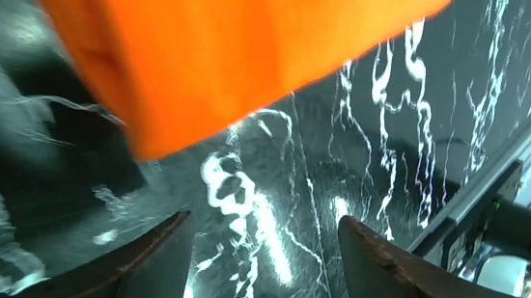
tool tip to the orange cloth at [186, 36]:
0.07 m
